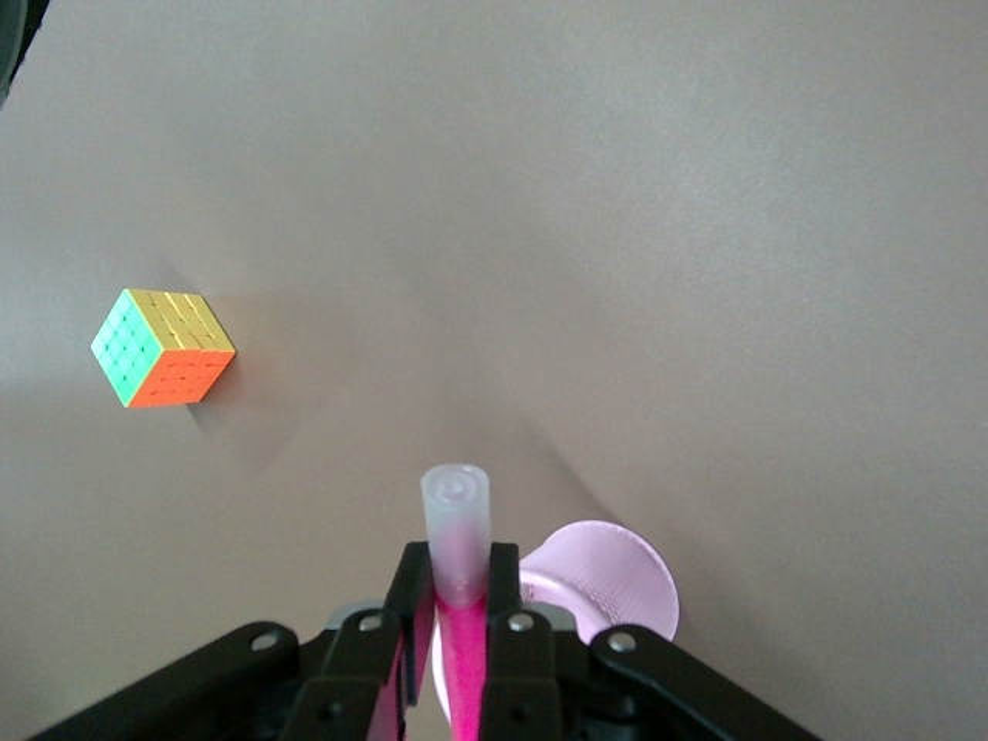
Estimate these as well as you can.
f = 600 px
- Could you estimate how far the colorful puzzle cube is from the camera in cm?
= 39.2
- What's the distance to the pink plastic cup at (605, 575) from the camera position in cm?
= 26.2
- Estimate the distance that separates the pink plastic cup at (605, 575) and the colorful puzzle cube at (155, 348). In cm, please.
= 32.0
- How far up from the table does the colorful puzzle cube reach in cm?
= 5.8
